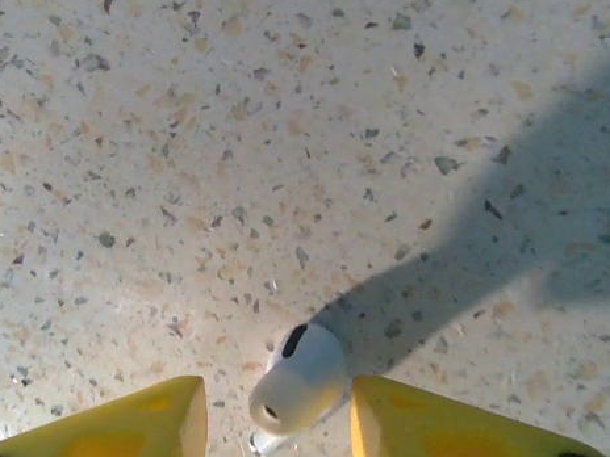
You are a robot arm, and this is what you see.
- Work out how long the white stemmed earbud at (301,386) is.
- Approximately 23 millimeters.
- How wide does the white stemmed earbud at (301,386) measure?
- Probably around 13 millimeters.
